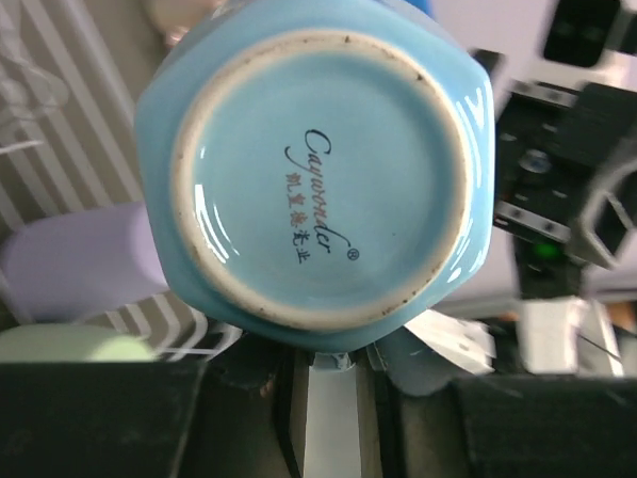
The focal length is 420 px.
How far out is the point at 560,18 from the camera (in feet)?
0.855

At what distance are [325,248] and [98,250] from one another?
235mm

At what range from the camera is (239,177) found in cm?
6.8

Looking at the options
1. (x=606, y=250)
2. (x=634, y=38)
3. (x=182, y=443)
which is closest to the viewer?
(x=182, y=443)

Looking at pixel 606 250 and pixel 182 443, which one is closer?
pixel 182 443

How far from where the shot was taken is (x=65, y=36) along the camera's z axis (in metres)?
0.409

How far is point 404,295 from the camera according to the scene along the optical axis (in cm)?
7.4

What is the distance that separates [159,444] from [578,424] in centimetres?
3.7

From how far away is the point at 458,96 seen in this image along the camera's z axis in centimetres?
6.5

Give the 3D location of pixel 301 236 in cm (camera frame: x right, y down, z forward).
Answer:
(-0.3, 0.0, 7.1)

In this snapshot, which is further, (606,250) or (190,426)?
(606,250)

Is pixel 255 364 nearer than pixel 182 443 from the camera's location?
No

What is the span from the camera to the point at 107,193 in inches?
16.19

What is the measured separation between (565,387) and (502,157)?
25.7 centimetres

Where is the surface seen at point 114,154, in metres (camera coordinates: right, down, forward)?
(-0.209, -0.087, 0.428)

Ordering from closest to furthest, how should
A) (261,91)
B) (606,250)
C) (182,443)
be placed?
(182,443) < (261,91) < (606,250)

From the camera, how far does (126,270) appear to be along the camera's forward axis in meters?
0.259

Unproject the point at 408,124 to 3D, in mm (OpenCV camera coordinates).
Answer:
(14, -18, 64)

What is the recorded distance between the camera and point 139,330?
0.410 m

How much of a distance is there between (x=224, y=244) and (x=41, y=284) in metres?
0.282

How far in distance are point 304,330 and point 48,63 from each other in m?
0.437

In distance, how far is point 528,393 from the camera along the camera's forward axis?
1.26 inches

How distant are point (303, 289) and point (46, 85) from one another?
420mm
